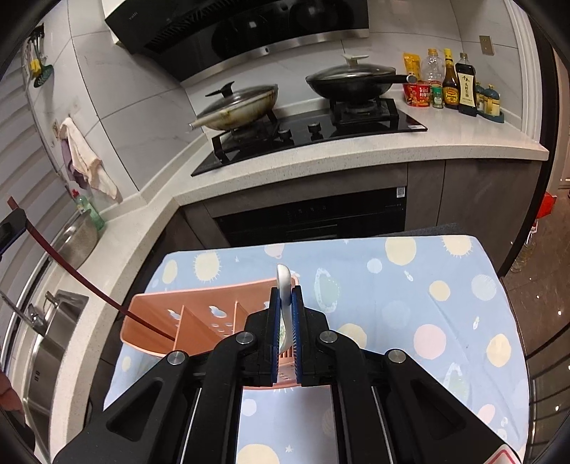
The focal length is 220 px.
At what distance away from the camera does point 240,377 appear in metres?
0.063

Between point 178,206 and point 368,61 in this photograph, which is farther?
point 368,61

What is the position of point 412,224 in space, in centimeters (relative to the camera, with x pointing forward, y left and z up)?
(61.0, -39.3, 4.8)

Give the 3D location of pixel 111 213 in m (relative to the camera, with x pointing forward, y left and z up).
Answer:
(0.680, 0.706, 0.105)

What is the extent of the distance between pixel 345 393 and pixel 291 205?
1.901ft

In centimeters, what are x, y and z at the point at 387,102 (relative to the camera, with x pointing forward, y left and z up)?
(56.1, -32.9, 44.5)

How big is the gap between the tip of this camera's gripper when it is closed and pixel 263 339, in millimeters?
51

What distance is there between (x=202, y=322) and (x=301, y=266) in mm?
178

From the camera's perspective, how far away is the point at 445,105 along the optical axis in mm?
618

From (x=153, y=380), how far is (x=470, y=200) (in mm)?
783

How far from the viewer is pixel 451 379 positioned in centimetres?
16.4

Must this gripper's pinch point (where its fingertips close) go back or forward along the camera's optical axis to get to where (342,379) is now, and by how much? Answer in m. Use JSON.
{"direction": "back", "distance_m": 0.073}

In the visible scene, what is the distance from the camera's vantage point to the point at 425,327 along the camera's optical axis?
225mm

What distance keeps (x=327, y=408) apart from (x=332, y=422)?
20mm

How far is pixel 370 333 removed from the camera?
24.7 centimetres

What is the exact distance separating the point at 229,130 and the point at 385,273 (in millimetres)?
724

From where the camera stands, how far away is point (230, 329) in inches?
8.77

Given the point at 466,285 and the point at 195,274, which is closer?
the point at 466,285

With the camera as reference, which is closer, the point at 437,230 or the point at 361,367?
the point at 361,367

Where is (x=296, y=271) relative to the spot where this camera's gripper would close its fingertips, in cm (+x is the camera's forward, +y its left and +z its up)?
(21.3, -1.5, -1.2)

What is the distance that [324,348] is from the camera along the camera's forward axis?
0.075 meters

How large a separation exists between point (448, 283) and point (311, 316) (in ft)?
0.896

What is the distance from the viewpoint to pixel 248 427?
0.194 m

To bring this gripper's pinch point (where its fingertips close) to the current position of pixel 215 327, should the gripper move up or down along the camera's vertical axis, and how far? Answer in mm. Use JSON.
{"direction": "down", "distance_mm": 60}

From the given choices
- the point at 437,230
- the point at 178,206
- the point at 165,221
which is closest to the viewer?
the point at 437,230

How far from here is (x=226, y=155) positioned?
706 mm

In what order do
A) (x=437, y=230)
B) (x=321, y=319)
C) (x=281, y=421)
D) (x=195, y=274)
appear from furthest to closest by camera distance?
(x=195, y=274) > (x=437, y=230) > (x=281, y=421) > (x=321, y=319)
